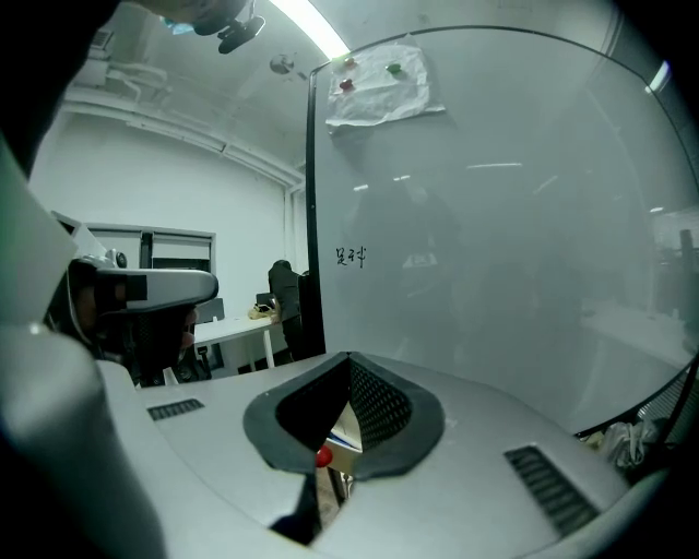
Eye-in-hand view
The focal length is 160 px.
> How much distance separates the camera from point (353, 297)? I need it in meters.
0.24
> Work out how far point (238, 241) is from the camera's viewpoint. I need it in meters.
1.95
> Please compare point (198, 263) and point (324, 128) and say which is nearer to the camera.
point (324, 128)
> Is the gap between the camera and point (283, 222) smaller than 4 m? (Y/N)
Y
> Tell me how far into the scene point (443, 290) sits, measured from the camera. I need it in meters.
0.19
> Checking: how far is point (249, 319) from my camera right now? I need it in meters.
1.68
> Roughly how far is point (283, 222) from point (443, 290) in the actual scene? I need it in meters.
2.81
